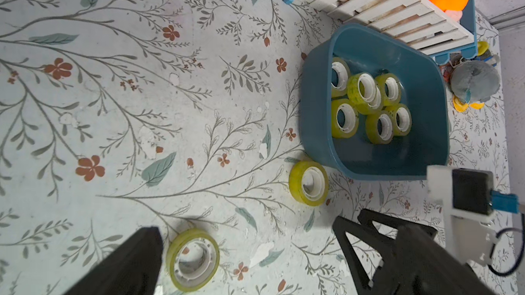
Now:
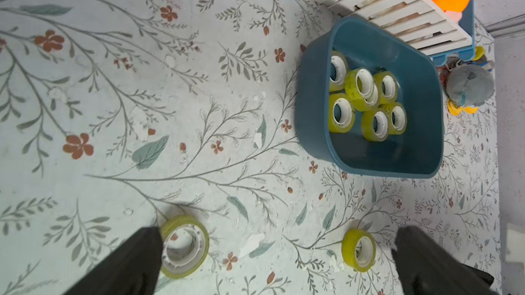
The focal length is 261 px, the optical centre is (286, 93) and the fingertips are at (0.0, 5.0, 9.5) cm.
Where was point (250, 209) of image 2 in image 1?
[258, 219]
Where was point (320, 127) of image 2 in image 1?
[323, 134]
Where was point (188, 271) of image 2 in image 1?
[200, 283]
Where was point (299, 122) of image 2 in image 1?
[303, 130]
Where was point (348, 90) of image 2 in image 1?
[351, 95]
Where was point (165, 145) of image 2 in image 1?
[173, 161]
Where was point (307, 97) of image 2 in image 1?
[310, 105]
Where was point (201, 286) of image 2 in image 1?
out of view
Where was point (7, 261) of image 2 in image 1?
[28, 283]
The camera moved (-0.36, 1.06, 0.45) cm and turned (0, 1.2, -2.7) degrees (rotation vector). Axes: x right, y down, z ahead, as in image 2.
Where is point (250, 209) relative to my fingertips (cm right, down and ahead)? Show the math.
In image 1: (258, 219)
Lens distortion: small
With the camera's turn undone = (258, 219) rotated by (0, -1.2, 2.7) degrees = (247, 218)
Disparity in y = 218 − 209 = 9 px, too small to triangulate
Estimated depth ≈ 27.5 cm
Right of the camera ≈ -3.7 cm
Down from the camera ≈ 11.5 cm
From the fingertips = (right, down, depth) − fingertips = (-3.7, 11.5, 27.5) − (0.0, 5.0, 9.5) = (-3.7, 6.5, 18.0) cm
Between the fingers? no
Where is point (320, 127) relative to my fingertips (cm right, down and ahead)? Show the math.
In image 1: (323, 134)
Lens distortion: small
With the camera's turn undone = (323, 134) rotated by (0, -1.2, 2.7) degrees = (315, 135)
Disparity in y = 135 − 127 = 8 px, too small to triangulate
Estimated depth ≈ 26.5 cm
Right of the camera ≈ 3.5 cm
Down from the camera ≈ 3.2 cm
From the fingertips = (right, down, depth) − fingertips = (3.5, 3.2, 26.5) − (0.0, 5.0, 9.5) = (3.5, -1.8, 17.0) cm
Between the fingers? no
